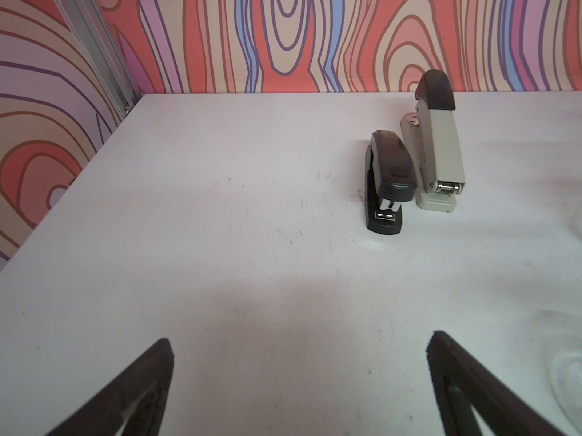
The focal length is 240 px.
- tool-frame planar end effector move to the black stapler at column 389, row 171 (millimeters; use signs: + is right and up): [+78, +29]
- left-right and up-down from the gripper axis to the beige stapler at column 428, row 128 (millimeters; use signs: + is right and up): [+136, +50]
- the black stapler at column 389, row 171 forward separation from the fingertips along the approach axis (millimeters): 123
- TCP approach offset of the beige stapler at column 428, row 128 (millimeters): 188
